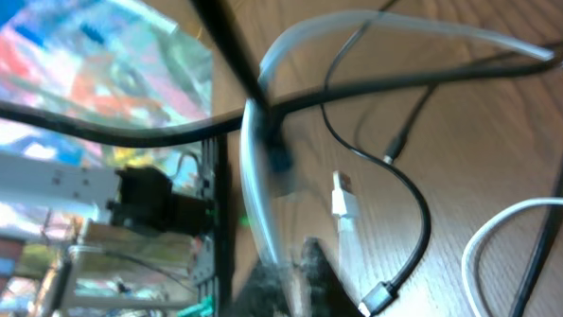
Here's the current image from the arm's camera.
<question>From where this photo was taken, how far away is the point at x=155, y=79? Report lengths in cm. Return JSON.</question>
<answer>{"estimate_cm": 97.0}</answer>
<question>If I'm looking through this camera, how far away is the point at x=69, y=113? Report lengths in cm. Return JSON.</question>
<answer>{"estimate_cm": 102.3}</answer>
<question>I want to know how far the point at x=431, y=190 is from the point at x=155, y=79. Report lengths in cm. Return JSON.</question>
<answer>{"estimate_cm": 92.3}</answer>
